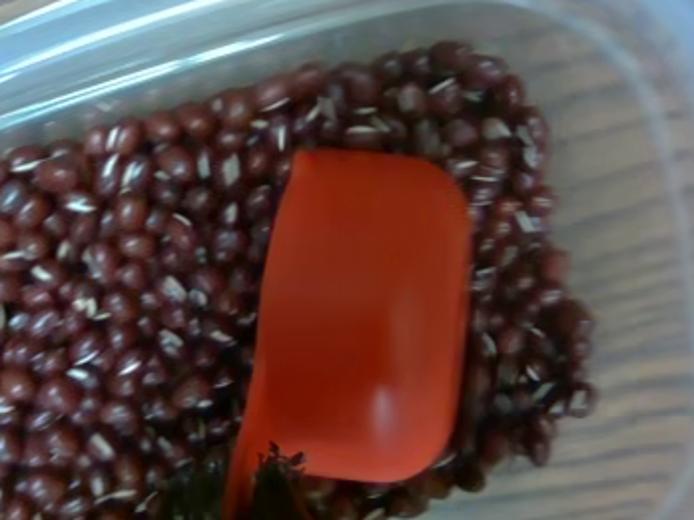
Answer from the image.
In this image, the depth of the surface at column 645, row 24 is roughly 0.164 m.
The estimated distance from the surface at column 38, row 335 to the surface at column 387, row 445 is 0.076 m.
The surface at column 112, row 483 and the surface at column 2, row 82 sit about 0.100 m from each other.
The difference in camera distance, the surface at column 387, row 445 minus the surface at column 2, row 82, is -0.032 m.
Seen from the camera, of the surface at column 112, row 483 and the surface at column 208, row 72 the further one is the surface at column 208, row 72.
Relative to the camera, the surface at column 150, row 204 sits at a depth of 0.132 m.
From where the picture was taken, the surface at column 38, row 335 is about 0.130 m away.
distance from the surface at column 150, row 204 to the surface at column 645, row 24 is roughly 0.123 m
